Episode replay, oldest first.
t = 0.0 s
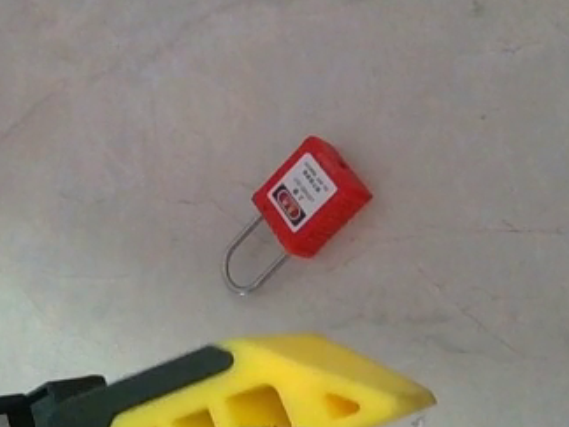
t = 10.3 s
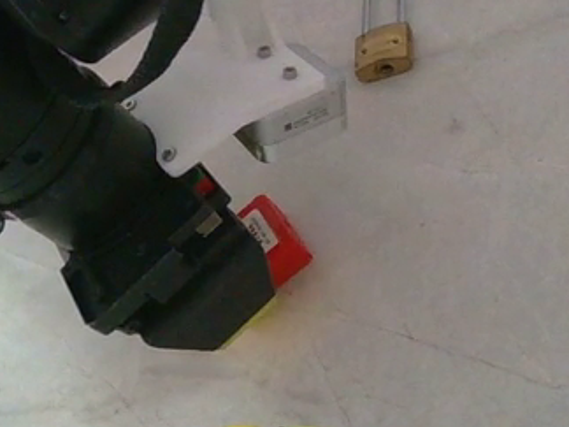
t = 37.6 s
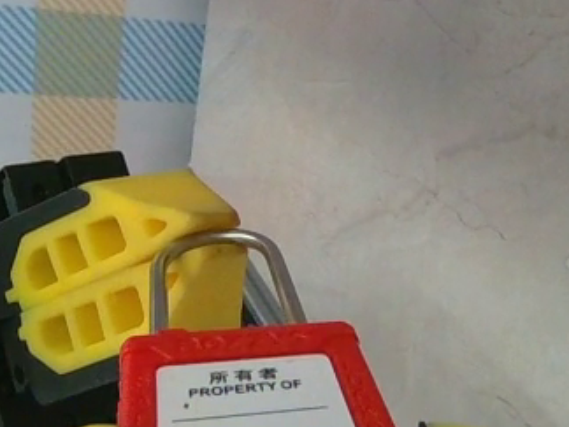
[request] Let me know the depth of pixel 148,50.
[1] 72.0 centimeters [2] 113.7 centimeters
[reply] [1] 72.0 centimeters
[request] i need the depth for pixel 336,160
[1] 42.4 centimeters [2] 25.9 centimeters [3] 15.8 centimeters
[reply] [1] 42.4 centimeters
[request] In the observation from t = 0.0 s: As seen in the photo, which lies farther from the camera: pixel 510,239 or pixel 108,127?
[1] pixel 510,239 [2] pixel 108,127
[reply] [2] pixel 108,127
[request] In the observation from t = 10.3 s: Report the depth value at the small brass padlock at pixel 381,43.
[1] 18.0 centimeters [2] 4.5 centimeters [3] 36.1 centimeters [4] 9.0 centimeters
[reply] [3] 36.1 centimeters
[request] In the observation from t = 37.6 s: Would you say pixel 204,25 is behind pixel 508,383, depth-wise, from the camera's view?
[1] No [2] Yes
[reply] [2] Yes
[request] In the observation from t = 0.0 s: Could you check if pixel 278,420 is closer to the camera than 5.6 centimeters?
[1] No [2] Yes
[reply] [1] No
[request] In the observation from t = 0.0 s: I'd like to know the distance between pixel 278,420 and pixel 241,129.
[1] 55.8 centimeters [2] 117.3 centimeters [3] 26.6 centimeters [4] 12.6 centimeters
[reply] [3] 26.6 centimeters
